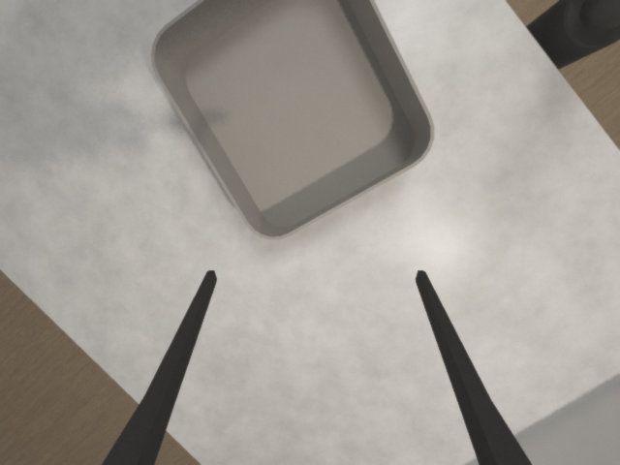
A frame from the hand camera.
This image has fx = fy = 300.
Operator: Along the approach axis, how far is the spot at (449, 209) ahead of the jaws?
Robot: Around 0.289 m
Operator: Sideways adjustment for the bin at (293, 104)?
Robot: 0.034 m to the left
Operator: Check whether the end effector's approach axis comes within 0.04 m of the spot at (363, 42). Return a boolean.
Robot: False
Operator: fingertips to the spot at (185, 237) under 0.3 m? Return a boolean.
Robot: False
